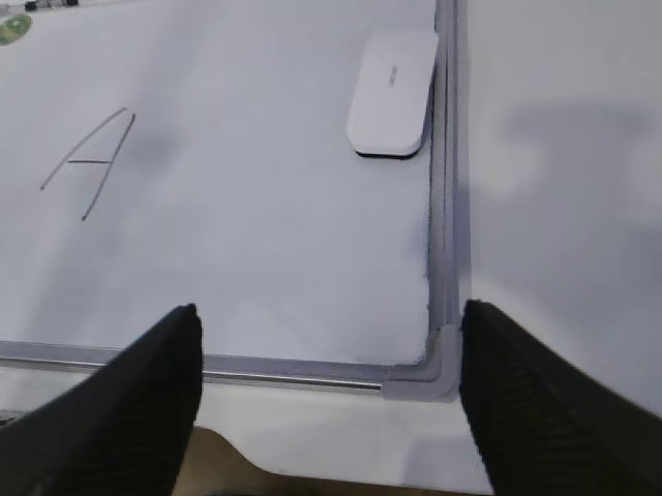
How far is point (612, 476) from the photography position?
0.195 feet

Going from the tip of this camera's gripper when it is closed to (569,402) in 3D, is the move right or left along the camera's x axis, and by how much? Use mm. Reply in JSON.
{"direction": "right", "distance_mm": 37}

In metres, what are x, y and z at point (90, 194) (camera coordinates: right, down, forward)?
(-0.228, -0.032, 0.479)

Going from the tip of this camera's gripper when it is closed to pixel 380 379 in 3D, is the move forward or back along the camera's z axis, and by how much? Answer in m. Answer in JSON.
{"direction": "forward", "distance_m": 0.209}

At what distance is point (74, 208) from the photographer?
1.558 ft

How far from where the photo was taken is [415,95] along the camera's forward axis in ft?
1.37

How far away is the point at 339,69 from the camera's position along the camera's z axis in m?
0.49

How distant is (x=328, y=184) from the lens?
0.43m

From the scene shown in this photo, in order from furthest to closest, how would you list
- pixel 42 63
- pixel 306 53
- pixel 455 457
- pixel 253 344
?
1. pixel 42 63
2. pixel 306 53
3. pixel 253 344
4. pixel 455 457

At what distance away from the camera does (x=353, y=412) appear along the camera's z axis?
13.42 inches

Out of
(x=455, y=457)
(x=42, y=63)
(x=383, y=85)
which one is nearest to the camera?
(x=455, y=457)

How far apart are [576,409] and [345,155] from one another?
0.38m

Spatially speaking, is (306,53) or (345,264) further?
(306,53)

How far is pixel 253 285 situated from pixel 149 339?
29.9 cm

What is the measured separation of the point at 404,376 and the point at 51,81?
0.51m

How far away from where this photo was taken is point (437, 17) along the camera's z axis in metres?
0.50

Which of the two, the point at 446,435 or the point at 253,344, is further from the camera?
the point at 253,344

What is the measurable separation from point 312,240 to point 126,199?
0.19m

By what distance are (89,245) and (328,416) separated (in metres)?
0.26

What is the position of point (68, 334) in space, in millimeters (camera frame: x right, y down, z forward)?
(-209, 83, 404)

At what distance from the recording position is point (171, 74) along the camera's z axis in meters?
0.54

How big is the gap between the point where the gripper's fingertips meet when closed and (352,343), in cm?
24.1

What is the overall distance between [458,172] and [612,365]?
7.01 inches

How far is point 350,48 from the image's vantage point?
1.664ft

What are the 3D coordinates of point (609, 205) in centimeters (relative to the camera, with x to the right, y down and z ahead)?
(20.4, -1.8, 37.7)

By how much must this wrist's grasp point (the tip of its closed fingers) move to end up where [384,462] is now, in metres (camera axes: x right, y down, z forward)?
(0.033, 0.123, 0.203)

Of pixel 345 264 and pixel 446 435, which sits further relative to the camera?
pixel 345 264
